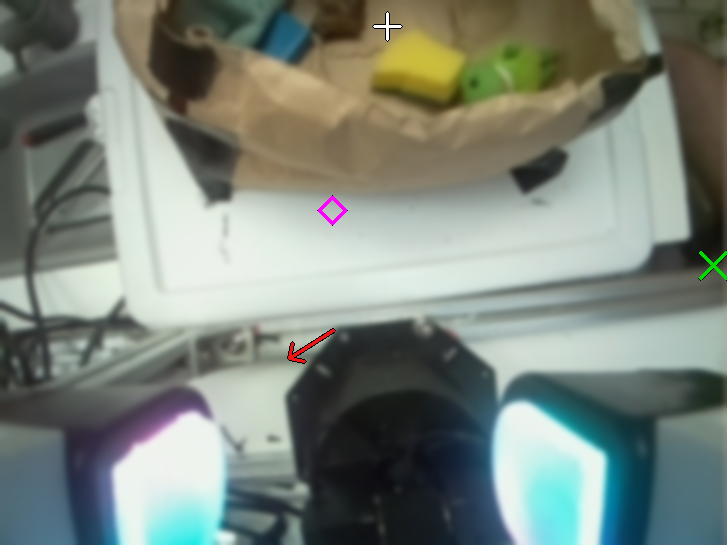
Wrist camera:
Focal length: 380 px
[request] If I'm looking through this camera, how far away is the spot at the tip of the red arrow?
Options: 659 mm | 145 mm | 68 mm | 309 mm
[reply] 309 mm
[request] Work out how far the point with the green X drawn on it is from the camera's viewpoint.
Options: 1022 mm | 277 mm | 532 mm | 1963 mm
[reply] 277 mm
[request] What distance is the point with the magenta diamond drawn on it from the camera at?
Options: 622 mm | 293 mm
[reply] 293 mm
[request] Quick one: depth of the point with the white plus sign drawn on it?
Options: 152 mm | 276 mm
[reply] 276 mm
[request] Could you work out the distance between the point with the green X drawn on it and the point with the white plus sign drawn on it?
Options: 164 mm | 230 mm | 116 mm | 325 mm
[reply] 325 mm
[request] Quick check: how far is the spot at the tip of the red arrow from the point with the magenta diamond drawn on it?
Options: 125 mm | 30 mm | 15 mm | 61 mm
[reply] 125 mm
